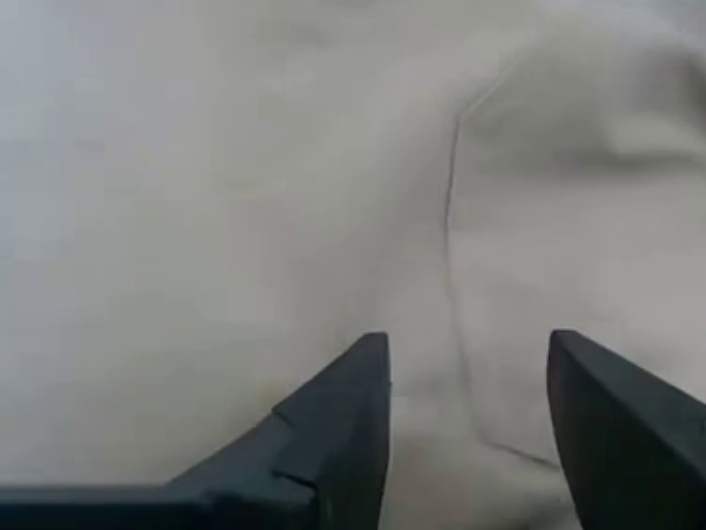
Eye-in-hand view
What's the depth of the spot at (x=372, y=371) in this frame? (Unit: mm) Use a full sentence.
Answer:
The z-distance from the camera to the spot at (x=372, y=371) is 89 millimetres.
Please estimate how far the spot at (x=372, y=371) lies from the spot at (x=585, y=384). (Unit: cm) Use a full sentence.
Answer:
The actual distance between the spot at (x=372, y=371) and the spot at (x=585, y=384) is close to 3.1 centimetres.
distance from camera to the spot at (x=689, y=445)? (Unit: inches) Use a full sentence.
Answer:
The spot at (x=689, y=445) sits 2.5 inches from the camera.
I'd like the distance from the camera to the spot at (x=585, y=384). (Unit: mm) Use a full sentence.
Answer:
Seen from the camera, the spot at (x=585, y=384) lies at a depth of 85 millimetres.
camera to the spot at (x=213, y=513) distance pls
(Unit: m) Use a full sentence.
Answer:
The spot at (x=213, y=513) is at a depth of 0.036 metres.
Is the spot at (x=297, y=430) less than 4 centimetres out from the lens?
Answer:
no
